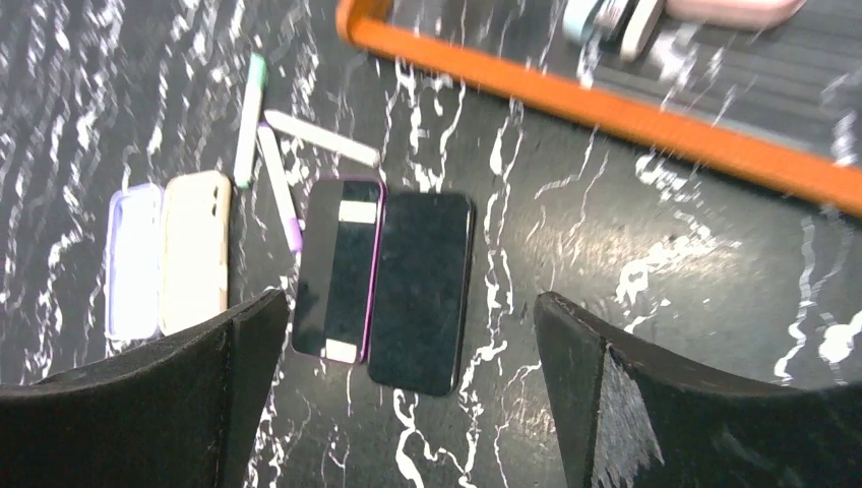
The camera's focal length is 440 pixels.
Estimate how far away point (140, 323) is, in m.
0.44
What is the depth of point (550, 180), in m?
0.30
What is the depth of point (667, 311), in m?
0.27
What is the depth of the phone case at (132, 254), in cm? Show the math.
Actual size ≈ 16.1 cm
Edges: (130, 340), (135, 186)
Size in pixels = √((135 - 130)² + (340 - 186)²) = 154 px
Depth = focal length · actual size / size in pixels = 440 · 16.1 / 154 = 46.0 cm
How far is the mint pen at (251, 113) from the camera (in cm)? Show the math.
Actual size ≈ 12.6 cm
Edges: (240, 187), (260, 55)
Size in pixels = √((260 - 240)² + (187 - 55)²) = 134 px
Depth = focal length · actual size / size in pixels = 440 · 12.6 / 134 = 41.4 cm
